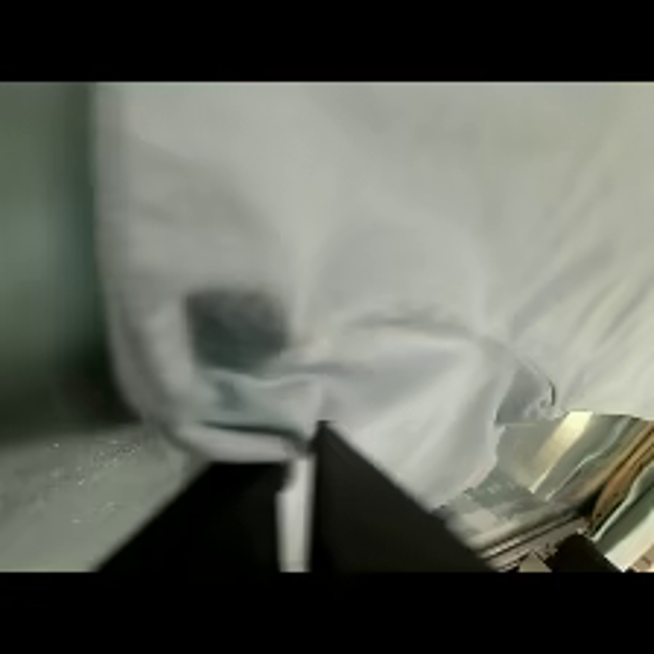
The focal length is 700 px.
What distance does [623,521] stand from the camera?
71.7cm

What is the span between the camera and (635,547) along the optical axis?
730 mm

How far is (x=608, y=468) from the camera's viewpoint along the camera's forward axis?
0.64 m

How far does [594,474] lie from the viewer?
1.983ft

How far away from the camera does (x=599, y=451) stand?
0.56 meters

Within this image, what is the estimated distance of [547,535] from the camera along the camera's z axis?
605 millimetres

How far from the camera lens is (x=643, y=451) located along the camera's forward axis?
0.67 metres

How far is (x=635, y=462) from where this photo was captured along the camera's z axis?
67.8 cm
